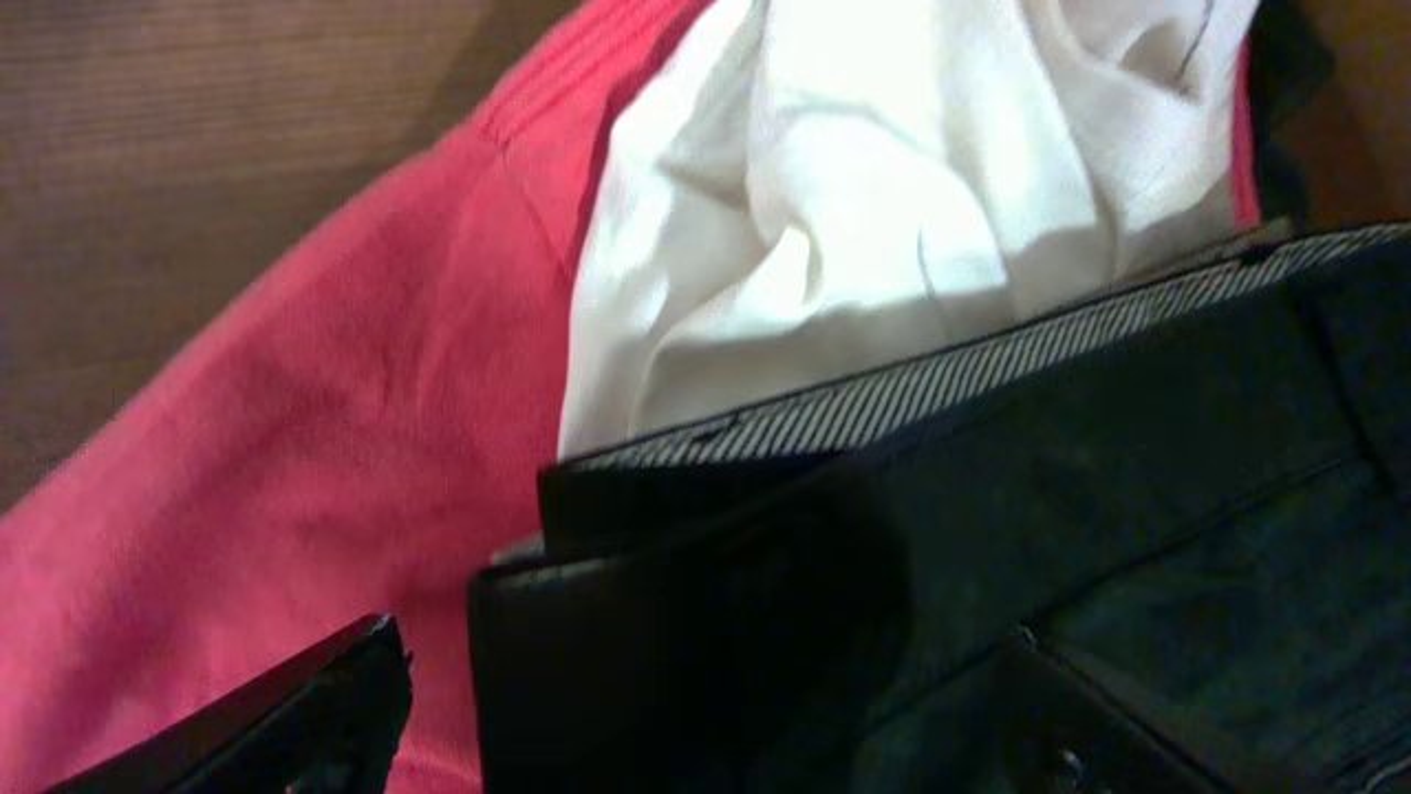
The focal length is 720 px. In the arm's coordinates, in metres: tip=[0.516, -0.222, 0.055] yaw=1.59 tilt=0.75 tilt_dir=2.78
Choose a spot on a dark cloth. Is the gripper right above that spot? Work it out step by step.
Dark cloth: at (1143, 503)
Where the gripper would land: (658, 644)
Offset right in the picture: about 0.100 m
Offset up in the picture: about 0.026 m
Picture right, in the arm's axes = (cos(yaw), sin(yaw)) = (cos(1.59), sin(1.59)) = (-0.019, 1.000)
Picture up, in the arm's axes = (-sin(yaw), cos(yaw)) = (-1.000, -0.019)
Move = offset right * picture right + offset up * picture up = 0.100 * (-0.019, 1.000) + 0.026 * (-1.000, -0.019) = (-0.028, 0.100) m
Goal = tip + move = (0.516, -0.222) + (-0.028, 0.100) = (0.488, -0.122) m
Distance to move = sqrt((-0.028)^2 + 0.100^2) = 0.104 m
Lined up (within 0.02 m)? 0.104 >= 0.02, so no
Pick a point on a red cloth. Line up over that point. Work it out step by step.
Red cloth: at (292, 497)
Where the gripper would land: (658, 644)
Offset right in the picture: about -0.060 m
Offset up in the picture: about 0.024 m
Picture right, in the arm's axes = (cos(yaw), sin(yaw)) = (cos(1.59), sin(1.59)) = (-0.019, 1.000)
Picture up, in the arm's axes = (-sin(yaw), cos(yaw)) = (-1.000, -0.019)
Move = offset right * picture right + offset up * picture up = -0.060 * (-0.019, 1.000) + 0.024 * (-1.000, -0.019) = (-0.023, -0.060) m
Goal = tip + move = (0.516, -0.222) + (-0.023, -0.060) = (0.493, -0.282) m
Distance to move = sqrt((-0.023)^2 + (-0.060)^2) = 0.064 m
Already lined up (within 0.02 m)? 0.064 >= 0.02, so no
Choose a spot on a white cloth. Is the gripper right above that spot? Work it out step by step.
White cloth: at (905, 166)
Where the gripper would land: (658, 644)
Offset right in the picture: about 0.049 m
Offset up in the picture: about 0.093 m
Picture right, in the arm's axes = (cos(yaw), sin(yaw)) = (cos(1.59), sin(1.59)) = (-0.019, 1.000)
Picture up, in the arm's axes = (-sin(yaw), cos(yaw)) = (-1.000, -0.019)
Move = offset right * picture right + offset up * picture up = 0.049 * (-0.019, 1.000) + 0.093 * (-1.000, -0.019) = (-0.094, 0.047) m
Goal = tip + move = (0.516, -0.222) + (-0.094, 0.047) = (0.422, -0.175) m
Distance to move = sqrt((-0.094)^2 + 0.047^2) = 0.105 m
Lined up (within 0.02 m)? 0.105 >= 0.02, so no
